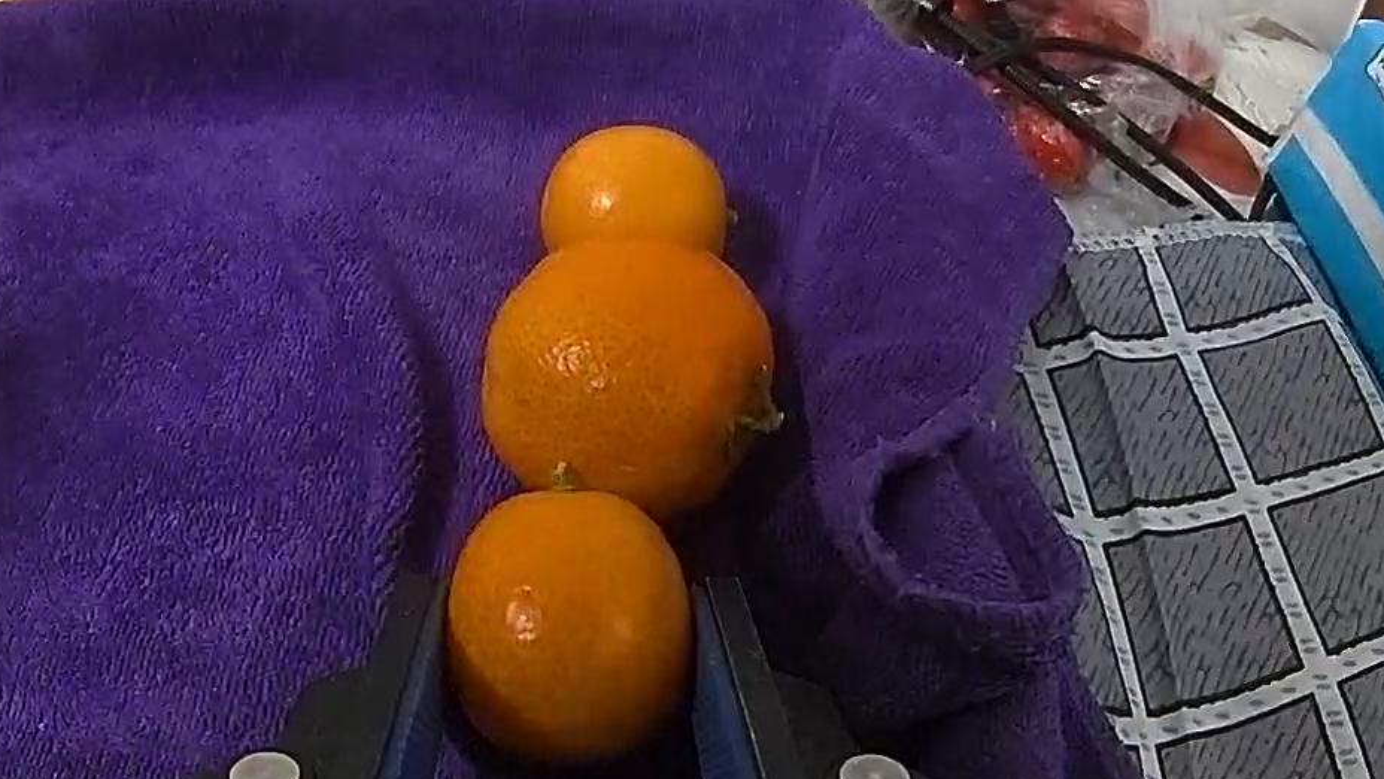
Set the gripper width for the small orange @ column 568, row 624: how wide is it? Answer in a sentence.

For the small orange @ column 568, row 624, the width is 2.9 cm.

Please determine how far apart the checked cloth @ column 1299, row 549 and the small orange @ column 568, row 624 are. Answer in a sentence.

A string stretched from the checked cloth @ column 1299, row 549 to the small orange @ column 568, row 624 would measure 14.1 cm.

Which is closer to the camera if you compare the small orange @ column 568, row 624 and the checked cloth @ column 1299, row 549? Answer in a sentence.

Of the checked cloth @ column 1299, row 549 and the small orange @ column 568, row 624, the one nearer the lens is the small orange.

